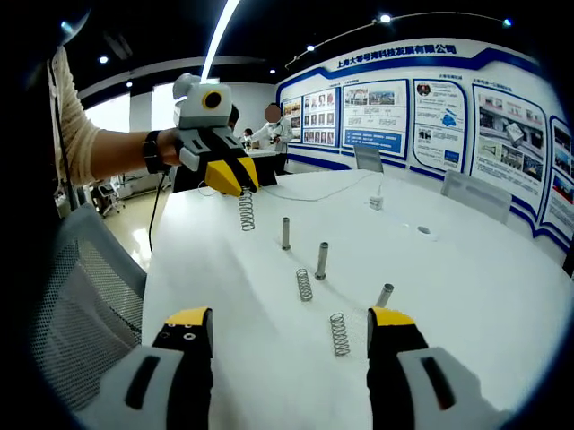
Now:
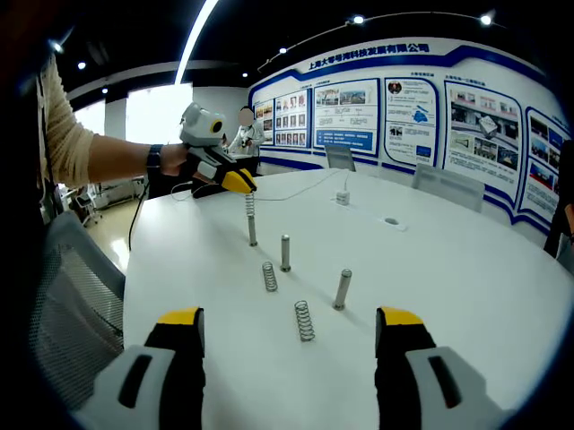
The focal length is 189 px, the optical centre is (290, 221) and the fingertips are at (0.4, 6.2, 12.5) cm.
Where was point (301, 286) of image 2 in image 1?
[337, 296]
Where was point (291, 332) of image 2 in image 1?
[324, 346]
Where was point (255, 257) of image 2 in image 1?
[287, 262]
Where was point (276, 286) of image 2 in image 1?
[311, 295]
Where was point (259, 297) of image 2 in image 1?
[292, 306]
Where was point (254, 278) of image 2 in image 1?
[286, 284]
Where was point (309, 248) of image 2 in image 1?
[344, 255]
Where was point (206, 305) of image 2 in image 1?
[226, 308]
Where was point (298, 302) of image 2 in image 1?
[334, 314]
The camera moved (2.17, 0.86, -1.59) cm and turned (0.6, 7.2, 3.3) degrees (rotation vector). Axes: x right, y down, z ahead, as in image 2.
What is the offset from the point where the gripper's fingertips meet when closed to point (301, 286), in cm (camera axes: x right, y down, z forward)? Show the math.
In image 1: (337, 296)
Lens distortion: too large to triangulate
Depth: about 25.3 cm
Right of the camera: about 1.6 cm
Down from the camera: about 9.0 cm
Offset = (right, down, depth) - fingertips = (1.6, 9.0, 25.3) - (0.4, 6.2, 12.5) = (1.2, 2.8, 12.8) cm
Is that point where the fingertips would close? no
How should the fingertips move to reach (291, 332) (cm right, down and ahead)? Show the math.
In image 1: (324, 346)
Lens distortion: too large to triangulate
Depth: about 18.2 cm
Right of the camera: about 0.0 cm
Down from the camera: about 12.2 cm
Offset = (right, down, depth) - fingertips = (0.0, 12.2, 18.2) - (0.4, 6.2, 12.5) = (-0.4, 6.0, 5.7) cm
Is that point where the fingertips would close? no
